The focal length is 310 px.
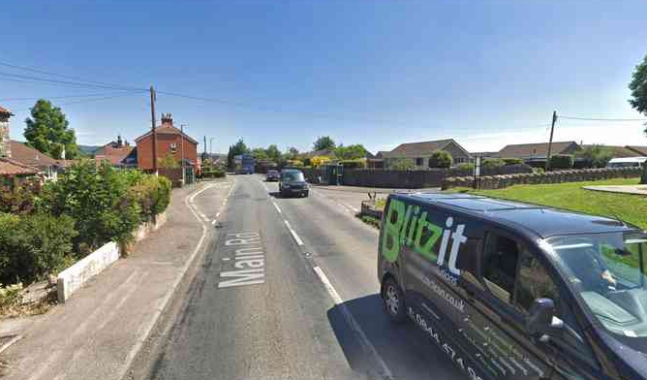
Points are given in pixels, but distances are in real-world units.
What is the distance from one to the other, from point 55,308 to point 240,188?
27263 mm

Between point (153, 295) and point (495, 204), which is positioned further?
point (153, 295)

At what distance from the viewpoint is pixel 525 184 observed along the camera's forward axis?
86.2 feet

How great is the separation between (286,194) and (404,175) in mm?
13799

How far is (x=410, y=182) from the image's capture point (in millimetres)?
32238

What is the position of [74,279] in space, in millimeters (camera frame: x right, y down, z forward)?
(-5256, 1888, 6495)

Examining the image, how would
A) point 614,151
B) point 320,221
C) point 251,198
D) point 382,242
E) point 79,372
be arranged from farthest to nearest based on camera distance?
point 614,151 → point 251,198 → point 320,221 → point 382,242 → point 79,372

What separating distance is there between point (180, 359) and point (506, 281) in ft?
14.4

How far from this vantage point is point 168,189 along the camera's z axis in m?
14.8

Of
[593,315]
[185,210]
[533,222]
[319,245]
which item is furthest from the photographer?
[185,210]

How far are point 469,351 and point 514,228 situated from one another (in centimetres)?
149

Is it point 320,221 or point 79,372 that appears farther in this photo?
point 320,221

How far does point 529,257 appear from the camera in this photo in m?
3.02

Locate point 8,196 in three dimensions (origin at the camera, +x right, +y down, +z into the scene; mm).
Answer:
(-11976, 242, 11637)

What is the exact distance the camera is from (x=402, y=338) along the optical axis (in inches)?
195

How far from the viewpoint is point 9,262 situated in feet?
22.3

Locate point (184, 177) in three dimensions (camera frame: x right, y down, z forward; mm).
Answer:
(-16331, -1413, 36212)

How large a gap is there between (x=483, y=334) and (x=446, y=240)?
1.16m

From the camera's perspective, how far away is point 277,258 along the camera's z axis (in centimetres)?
927

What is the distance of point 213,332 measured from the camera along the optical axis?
5.18 metres

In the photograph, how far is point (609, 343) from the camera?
2351 mm

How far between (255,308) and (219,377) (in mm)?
1989

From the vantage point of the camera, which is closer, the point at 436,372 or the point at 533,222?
the point at 533,222
